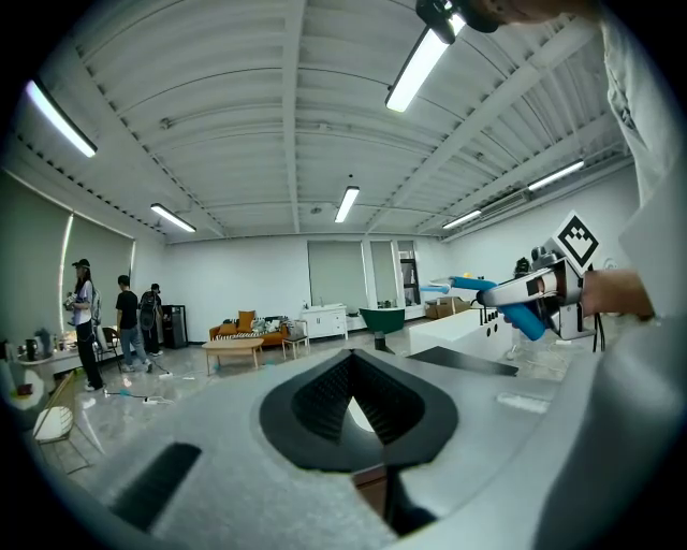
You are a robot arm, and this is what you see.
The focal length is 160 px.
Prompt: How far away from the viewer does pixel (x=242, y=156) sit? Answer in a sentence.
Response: From where the picture was taken, pixel (x=242, y=156) is about 1578 mm away.

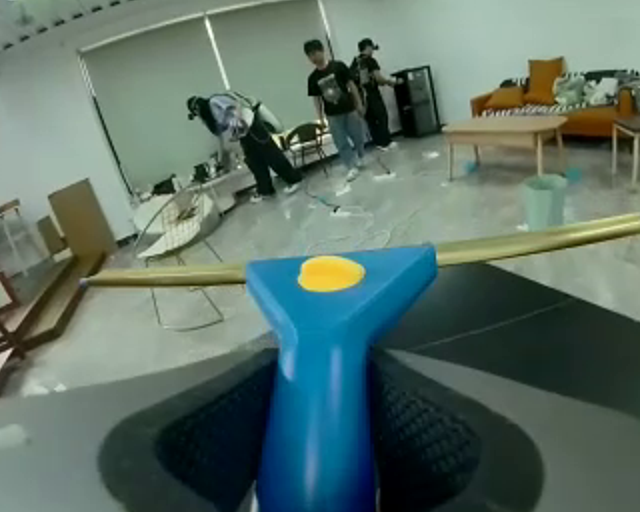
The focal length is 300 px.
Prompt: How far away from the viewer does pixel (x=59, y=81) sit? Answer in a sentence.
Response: From where the picture was taken, pixel (x=59, y=81) is about 2701 mm away.

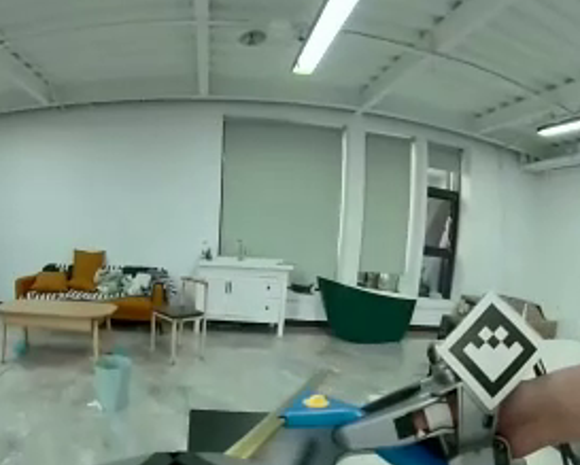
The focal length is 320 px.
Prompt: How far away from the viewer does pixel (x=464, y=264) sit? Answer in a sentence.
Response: From where the picture was taken, pixel (x=464, y=264) is about 4934 mm away.

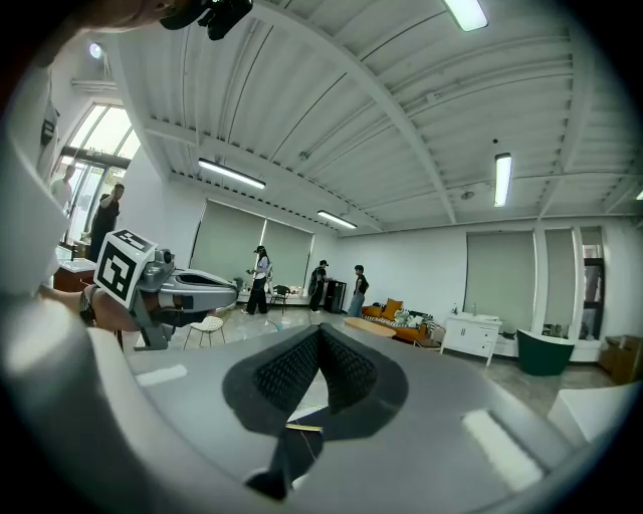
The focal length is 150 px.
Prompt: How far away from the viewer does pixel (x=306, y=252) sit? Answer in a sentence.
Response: From where the picture was taken, pixel (x=306, y=252) is about 5143 mm away.

